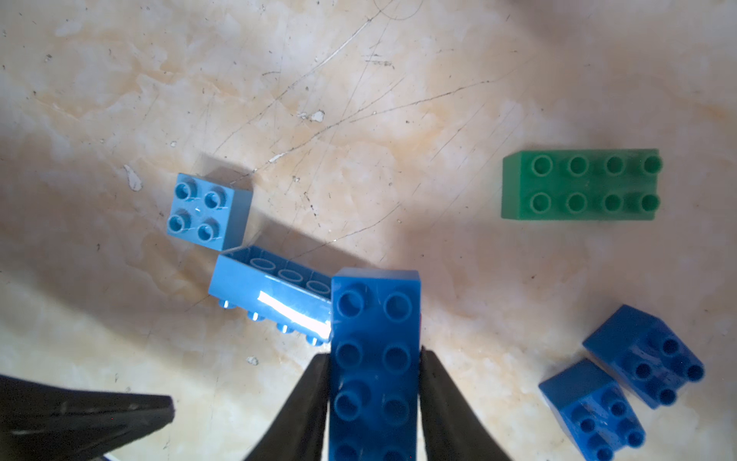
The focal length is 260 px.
> i need the depth for pixel [386, 40]
Measure in cm.
14.4 cm
> depth of the green brick located at [580, 186]
Measure in cm.
12.6 cm
> Camera-to-pixel [501, 254] range? Measure in cm.
14.7 cm
> From this vantage point, how far off is pixel [463, 152]? Measure in cm.
14.5 cm
> Which is nearer to us in this shot, pixel [184, 118] or pixel [255, 301]?
pixel [255, 301]
> Looking at this photo, what's the depth of pixel [455, 160]? Measure in cm.
14.6 cm
> Pixel [528, 142] — depth? Measure in cm.
14.3 cm
